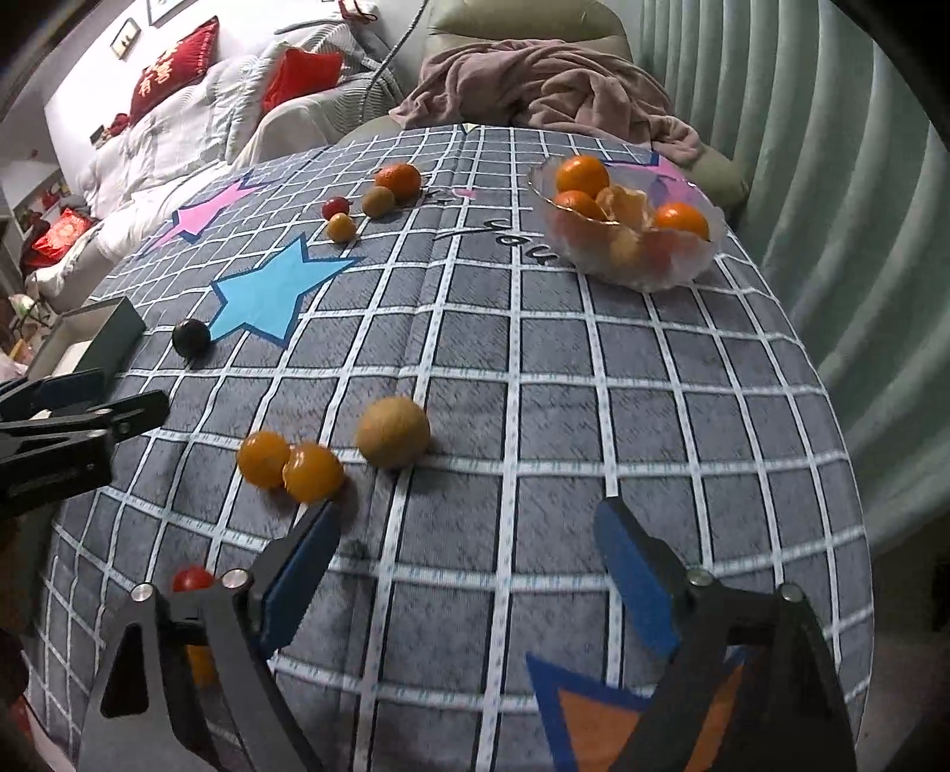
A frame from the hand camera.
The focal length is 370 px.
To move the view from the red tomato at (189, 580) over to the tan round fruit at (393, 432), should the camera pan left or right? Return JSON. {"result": "right"}
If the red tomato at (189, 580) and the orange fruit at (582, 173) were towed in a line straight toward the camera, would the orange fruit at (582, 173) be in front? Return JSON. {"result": "no"}
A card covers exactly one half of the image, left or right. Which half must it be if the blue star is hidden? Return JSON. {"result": "left"}
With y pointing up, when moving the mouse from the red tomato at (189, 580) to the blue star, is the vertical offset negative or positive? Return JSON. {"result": "positive"}
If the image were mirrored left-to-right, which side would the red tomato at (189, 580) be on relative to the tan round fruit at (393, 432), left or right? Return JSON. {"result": "right"}
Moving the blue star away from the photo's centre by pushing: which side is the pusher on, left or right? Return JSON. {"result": "right"}
